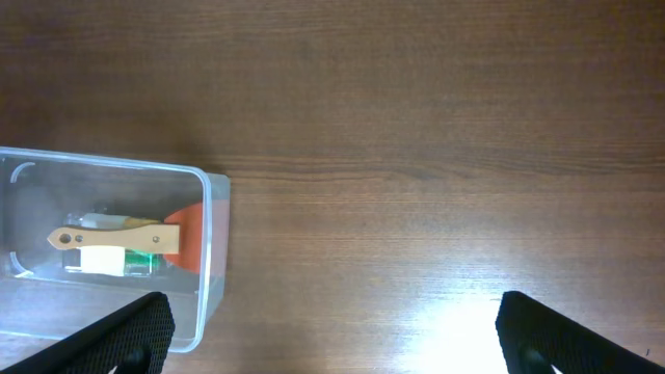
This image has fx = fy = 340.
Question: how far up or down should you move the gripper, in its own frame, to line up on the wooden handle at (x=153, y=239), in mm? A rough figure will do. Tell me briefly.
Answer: You'd move 145 mm down.

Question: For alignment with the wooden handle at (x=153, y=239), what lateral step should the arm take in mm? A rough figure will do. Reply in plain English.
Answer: Roughly 204 mm to the left for the wooden handle at (x=153, y=239).

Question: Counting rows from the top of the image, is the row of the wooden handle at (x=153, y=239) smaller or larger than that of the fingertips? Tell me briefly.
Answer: The row number is smaller for the wooden handle at (x=153, y=239).

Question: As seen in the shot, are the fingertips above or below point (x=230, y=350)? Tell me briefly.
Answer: In the shot, the fingertips are above point (x=230, y=350).

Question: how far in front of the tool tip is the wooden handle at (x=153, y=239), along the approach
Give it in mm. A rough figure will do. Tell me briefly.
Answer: I'd say 252 mm.

